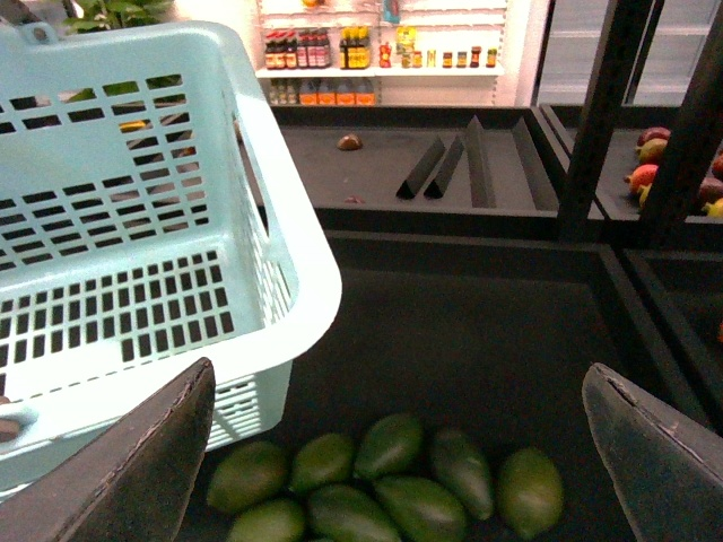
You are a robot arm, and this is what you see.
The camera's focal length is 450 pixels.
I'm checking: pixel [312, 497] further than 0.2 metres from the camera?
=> Yes
